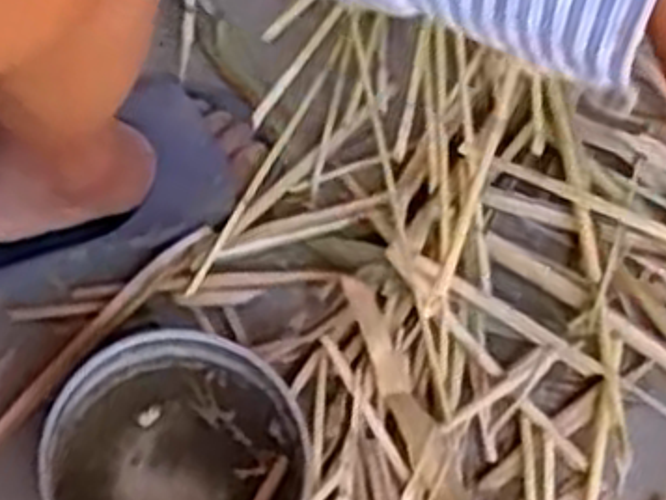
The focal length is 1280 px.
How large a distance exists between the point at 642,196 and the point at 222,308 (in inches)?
11.90

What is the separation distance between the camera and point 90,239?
83.1 centimetres

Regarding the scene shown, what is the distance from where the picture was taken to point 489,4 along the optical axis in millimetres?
298

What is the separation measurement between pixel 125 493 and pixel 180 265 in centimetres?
15.9

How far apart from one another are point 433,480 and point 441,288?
0.124 m

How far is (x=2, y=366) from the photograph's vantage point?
85.1cm

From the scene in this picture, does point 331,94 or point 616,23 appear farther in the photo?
point 331,94

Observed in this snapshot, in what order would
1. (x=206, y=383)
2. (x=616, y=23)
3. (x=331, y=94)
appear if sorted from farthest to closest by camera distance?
(x=331, y=94) → (x=206, y=383) → (x=616, y=23)

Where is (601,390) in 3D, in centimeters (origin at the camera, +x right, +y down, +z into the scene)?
(17.0, 9.0, 83.6)

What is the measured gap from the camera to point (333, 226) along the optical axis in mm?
889

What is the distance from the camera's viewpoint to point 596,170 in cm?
90.5

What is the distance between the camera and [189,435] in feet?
2.730

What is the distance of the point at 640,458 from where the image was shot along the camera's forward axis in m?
0.862

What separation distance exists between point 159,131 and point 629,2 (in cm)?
60.2

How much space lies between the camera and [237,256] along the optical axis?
882mm

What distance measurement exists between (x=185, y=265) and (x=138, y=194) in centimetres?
9.2

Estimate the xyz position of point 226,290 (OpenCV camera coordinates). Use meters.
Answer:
(-0.073, 0.027, 0.875)

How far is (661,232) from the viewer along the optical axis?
0.874m

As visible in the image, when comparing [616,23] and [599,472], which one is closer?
[616,23]

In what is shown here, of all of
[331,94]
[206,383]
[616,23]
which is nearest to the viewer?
[616,23]

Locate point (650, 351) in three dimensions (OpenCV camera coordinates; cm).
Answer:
(20.9, 6.8, 87.5)

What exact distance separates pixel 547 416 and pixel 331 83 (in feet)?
0.895
